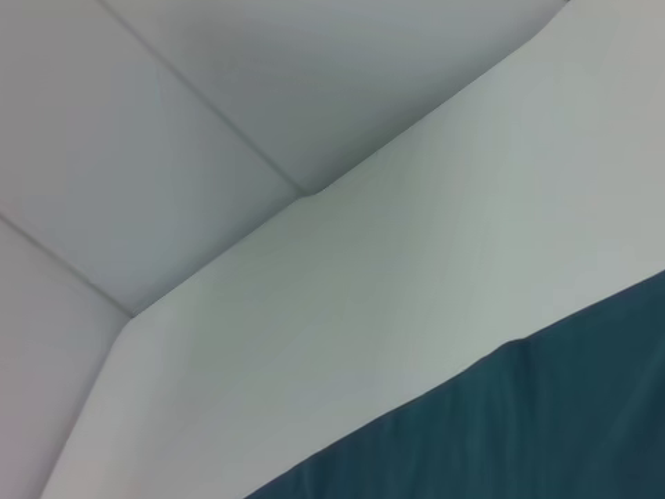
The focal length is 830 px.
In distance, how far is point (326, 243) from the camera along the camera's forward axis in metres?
0.907

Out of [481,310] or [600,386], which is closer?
[600,386]

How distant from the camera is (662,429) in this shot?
42.5 cm

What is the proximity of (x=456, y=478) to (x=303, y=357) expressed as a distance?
0.283m

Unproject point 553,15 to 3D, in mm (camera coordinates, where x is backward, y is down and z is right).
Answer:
(-847, -234, 222)

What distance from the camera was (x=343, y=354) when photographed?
720 millimetres

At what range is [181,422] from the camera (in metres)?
0.889

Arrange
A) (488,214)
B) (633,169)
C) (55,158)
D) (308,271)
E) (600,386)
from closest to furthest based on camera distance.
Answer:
(600,386)
(633,169)
(488,214)
(308,271)
(55,158)

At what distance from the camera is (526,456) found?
1.587ft

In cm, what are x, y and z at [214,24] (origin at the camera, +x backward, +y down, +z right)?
(-92.1, -24.5, -12.8)

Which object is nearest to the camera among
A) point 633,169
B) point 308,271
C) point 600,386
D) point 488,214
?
point 600,386

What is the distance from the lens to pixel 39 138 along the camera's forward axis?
1083 millimetres

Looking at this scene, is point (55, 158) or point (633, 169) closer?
point (633, 169)

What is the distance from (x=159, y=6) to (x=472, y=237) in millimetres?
455

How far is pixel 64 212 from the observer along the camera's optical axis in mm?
1167

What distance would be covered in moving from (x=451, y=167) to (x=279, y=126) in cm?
27.5

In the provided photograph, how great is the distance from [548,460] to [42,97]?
31.48 inches

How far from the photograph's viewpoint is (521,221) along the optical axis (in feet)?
2.128

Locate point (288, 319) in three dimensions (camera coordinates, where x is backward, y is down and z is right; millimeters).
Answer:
(-853, 72, -45)

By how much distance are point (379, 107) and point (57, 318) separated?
0.575m

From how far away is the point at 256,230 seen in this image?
1.114 m

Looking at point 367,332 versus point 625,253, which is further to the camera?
point 367,332

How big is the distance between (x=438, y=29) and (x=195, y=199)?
404 mm
